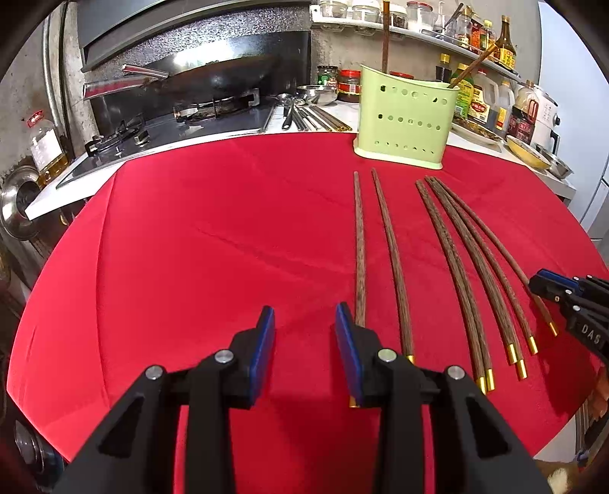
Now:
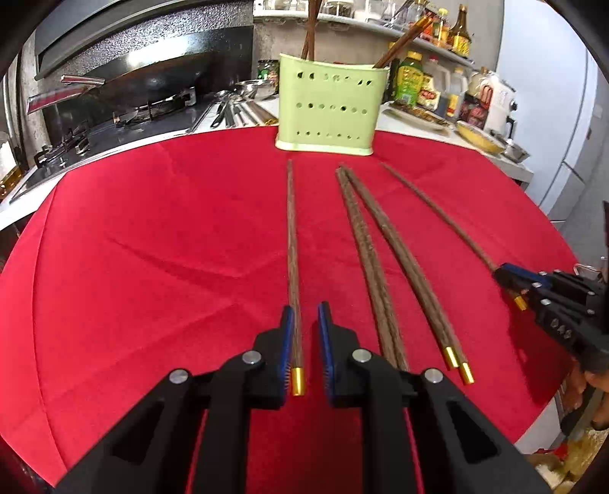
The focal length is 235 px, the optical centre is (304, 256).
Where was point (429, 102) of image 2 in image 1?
[480, 115]
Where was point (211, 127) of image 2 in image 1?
[283, 129]
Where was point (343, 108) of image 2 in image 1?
[420, 123]
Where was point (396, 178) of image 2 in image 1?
[465, 193]
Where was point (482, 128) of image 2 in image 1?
[528, 143]
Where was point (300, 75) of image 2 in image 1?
[382, 88]
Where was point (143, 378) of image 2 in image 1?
hidden
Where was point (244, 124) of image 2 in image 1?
[316, 129]
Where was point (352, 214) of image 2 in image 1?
[437, 224]
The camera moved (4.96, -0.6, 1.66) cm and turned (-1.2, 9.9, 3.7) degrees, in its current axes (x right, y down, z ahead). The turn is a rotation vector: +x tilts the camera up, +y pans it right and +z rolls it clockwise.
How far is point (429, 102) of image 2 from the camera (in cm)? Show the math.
In image 1: (480, 115)
Lens distortion: too large to triangulate
Depth ≈ 65.1 cm
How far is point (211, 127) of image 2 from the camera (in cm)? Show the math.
In image 1: (283, 129)
Lens distortion: too large to triangulate
Depth ≈ 37.1 cm
